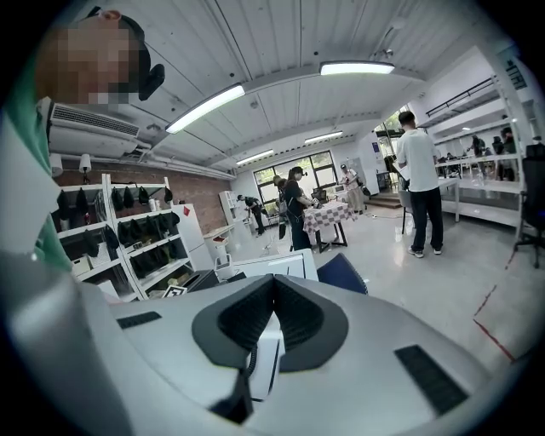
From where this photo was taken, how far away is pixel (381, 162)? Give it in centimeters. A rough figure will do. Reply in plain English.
The camera is separated from pixel (381, 162) by 427cm.
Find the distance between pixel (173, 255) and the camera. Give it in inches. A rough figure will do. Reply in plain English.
The estimated depth of pixel (173, 255) from the camera is 65in.
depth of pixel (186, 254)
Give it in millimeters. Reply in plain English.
In camera coordinates, pixel (186, 254) has a depth of 1960mm.
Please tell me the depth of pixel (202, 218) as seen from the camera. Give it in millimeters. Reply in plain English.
Looking through the camera, pixel (202, 218) is about 3554mm away.
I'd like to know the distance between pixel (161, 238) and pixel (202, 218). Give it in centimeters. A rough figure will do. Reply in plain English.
The 3D distance between pixel (161, 238) and pixel (202, 218) comes to 193cm.
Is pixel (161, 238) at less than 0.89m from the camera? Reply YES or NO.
NO
